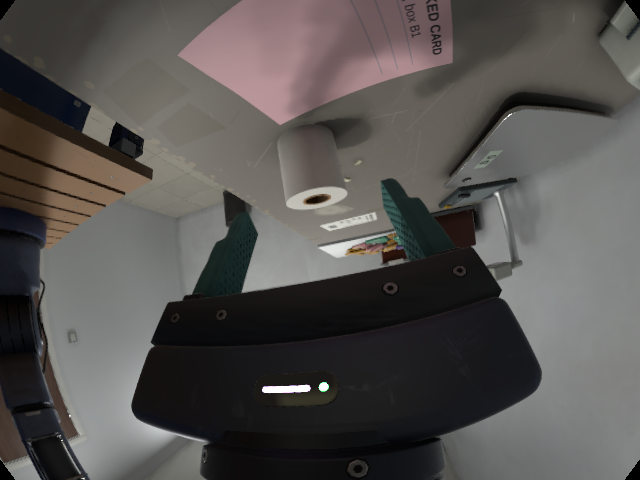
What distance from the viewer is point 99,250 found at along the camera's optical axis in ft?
4.637

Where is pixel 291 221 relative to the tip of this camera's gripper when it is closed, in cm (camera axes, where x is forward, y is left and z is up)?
(35.9, 6.0, 2.0)

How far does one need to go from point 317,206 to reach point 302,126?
77 mm

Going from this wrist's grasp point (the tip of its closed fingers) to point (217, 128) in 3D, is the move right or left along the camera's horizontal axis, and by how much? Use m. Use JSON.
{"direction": "left", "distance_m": 0.079}

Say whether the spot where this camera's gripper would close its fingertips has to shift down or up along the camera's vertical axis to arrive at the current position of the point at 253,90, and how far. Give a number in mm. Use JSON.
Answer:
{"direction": "up", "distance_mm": 80}

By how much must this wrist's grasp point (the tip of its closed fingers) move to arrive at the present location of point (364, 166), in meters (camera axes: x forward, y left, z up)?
(0.142, -0.061, 0.076)

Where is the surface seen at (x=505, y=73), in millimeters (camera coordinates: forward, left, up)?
(117, -158, 142)

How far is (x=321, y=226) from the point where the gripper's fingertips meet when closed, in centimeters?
47.2

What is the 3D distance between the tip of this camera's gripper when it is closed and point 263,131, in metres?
0.090

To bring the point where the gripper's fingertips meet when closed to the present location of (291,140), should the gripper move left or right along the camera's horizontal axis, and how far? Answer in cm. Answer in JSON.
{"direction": "left", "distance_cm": 2.1}

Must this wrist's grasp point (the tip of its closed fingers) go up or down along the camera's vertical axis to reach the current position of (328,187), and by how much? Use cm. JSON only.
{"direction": "up", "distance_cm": 2.0}

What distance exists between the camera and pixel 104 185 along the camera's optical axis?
0.799 ft

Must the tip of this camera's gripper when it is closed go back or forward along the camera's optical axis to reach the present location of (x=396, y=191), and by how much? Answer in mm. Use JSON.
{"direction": "back", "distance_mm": 28}

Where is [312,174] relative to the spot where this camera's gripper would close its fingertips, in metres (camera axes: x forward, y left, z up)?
(0.025, 0.003, 0.030)

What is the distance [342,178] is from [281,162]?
55mm

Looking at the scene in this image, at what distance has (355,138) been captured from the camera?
0.723 feet

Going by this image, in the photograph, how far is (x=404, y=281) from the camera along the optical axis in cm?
6.0

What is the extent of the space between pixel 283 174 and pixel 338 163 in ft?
0.157

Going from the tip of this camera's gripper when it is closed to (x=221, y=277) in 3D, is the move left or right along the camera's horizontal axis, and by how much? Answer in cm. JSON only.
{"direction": "left", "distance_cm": 4.3}

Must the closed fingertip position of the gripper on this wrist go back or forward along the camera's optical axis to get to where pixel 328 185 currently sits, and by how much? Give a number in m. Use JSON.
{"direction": "forward", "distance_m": 0.026}
